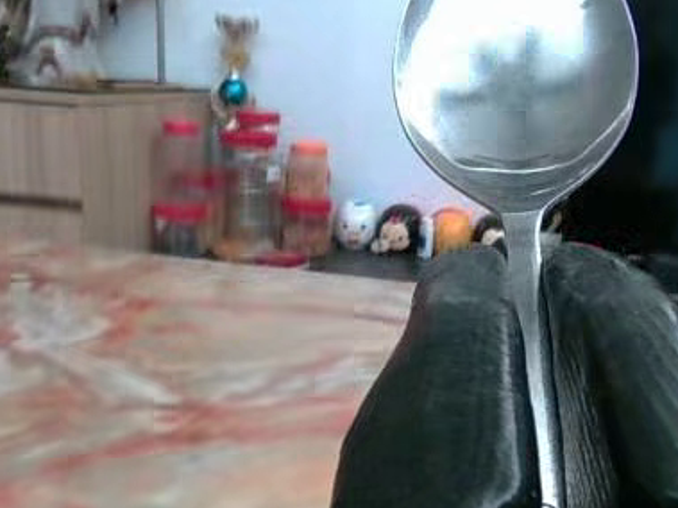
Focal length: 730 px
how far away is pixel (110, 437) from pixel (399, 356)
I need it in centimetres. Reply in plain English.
A straight line from pixel (399, 356) to pixel (110, 437) would be 44.2 centimetres long.

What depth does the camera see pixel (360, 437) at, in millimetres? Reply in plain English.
Along the camera's viewing axis, pixel (360, 437) is 64 millimetres out.

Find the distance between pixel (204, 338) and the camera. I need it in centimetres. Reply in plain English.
The distance from the camera to pixel (204, 338) is 65.4 centimetres.

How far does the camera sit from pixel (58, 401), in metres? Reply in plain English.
The camera is separated from pixel (58, 401) by 0.520 metres.

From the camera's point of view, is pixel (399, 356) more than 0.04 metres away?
yes

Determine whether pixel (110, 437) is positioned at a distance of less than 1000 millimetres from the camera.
yes

